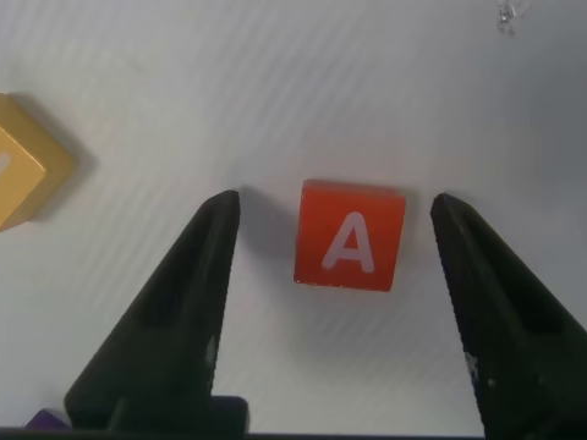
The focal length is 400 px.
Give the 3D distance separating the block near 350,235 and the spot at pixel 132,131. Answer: I get 7.5 cm.
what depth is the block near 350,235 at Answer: 11.5 cm, roughly.
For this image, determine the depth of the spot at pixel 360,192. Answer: Somewhere near 11.5 cm.
